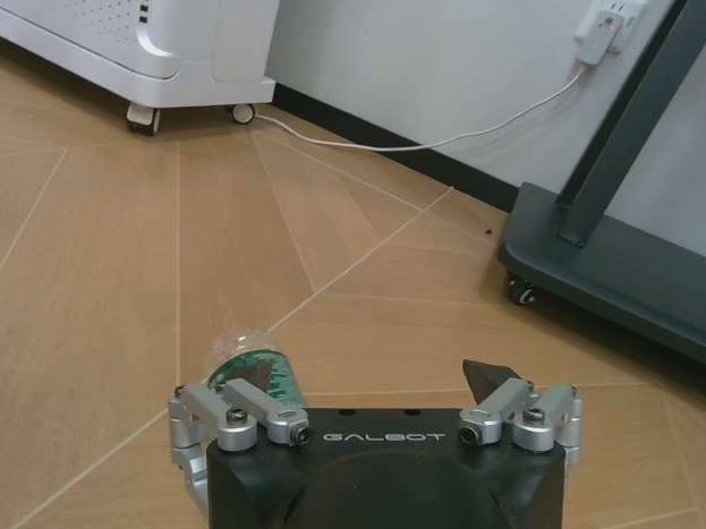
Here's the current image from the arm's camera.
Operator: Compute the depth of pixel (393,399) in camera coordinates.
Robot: 15.0 in
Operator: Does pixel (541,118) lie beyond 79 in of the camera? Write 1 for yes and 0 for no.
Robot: 0
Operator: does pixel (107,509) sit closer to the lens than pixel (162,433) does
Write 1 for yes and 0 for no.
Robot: 1
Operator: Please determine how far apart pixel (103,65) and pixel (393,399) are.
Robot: 24.7 in
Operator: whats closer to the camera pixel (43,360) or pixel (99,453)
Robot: pixel (99,453)
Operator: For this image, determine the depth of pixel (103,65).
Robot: 25.2 in
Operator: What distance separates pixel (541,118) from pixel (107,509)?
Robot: 36.5 in
